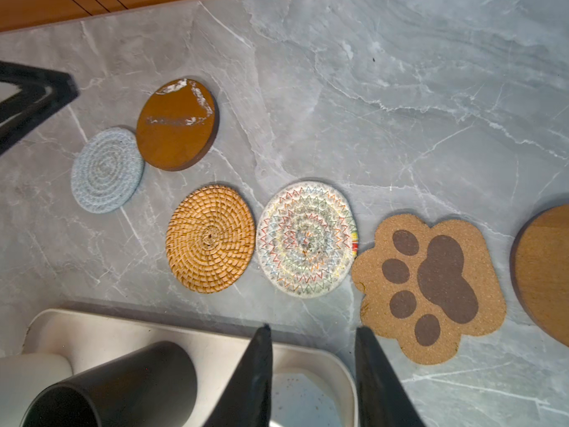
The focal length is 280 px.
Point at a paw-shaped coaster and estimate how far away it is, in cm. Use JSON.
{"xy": [425, 276], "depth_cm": 24.6}
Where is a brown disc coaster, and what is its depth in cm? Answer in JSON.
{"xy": [210, 242], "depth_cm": 30.2}
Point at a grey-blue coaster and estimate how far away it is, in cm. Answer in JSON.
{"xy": [108, 164], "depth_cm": 35.5}
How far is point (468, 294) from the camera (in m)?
0.236
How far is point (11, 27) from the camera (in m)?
0.500
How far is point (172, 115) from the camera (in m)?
0.342
